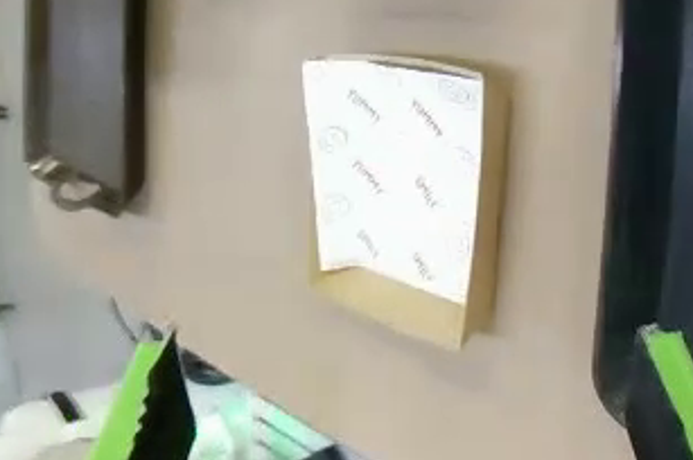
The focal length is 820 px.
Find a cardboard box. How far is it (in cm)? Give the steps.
Position in the image: (405, 131)
Edge pixels: (405, 59), (405, 332)
Apparent size = 332 − 59 = 273 px
Real size ≈ 14.9 cm
Distance = focal length × real size ÷ apparent size = 820 × 14.9 ÷ 273 = 44.8 cm
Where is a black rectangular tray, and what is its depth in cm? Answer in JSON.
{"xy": [84, 147], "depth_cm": 80.6}
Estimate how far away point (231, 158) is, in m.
0.600
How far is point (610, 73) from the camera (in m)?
0.333
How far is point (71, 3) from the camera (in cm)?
82.7
